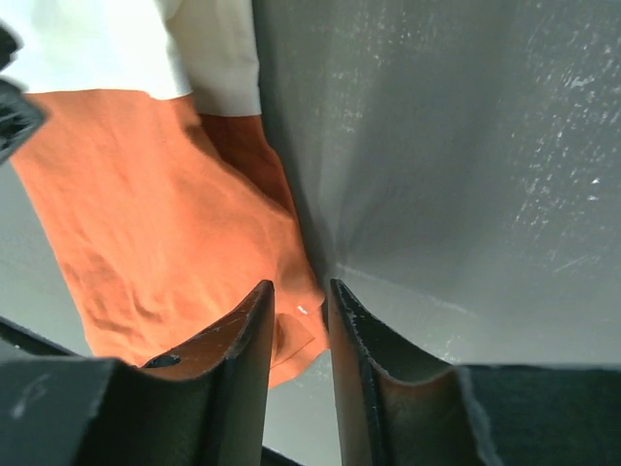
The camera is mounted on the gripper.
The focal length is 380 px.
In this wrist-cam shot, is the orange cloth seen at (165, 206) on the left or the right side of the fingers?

left

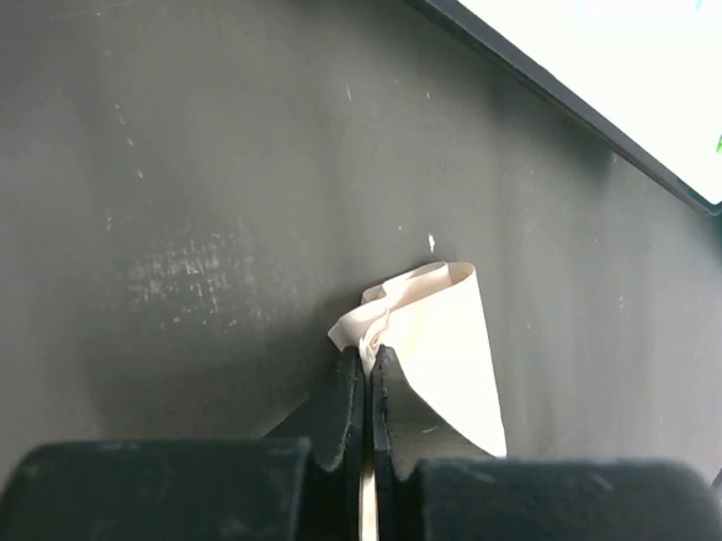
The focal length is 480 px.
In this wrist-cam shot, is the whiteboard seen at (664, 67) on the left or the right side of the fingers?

right

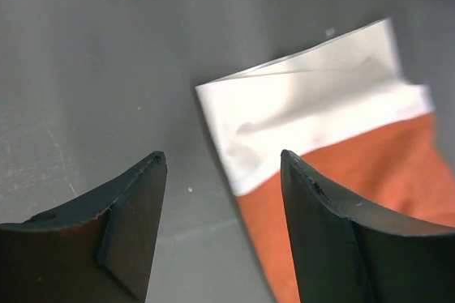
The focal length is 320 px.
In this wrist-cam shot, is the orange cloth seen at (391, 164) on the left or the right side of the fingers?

right

